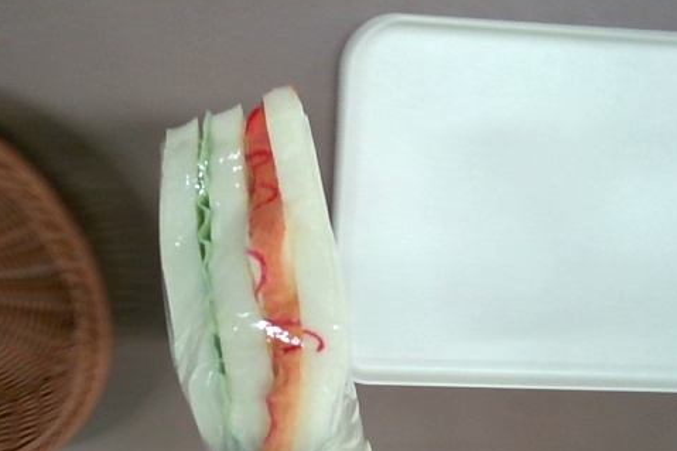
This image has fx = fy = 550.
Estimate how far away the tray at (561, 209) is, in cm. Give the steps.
Real span ≈ 27.4 cm
Edge pixels: (556, 389), (566, 27)
Span in the image = √((566 − 556)² + (389 − 27)²) = 362 px
Distance from the camera = focal length × real span ÷ span in the image = 550 × 27.4 ÷ 362 = 41.6 cm
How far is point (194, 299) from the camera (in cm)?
16.0
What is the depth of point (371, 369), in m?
0.441
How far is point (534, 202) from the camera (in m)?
0.392
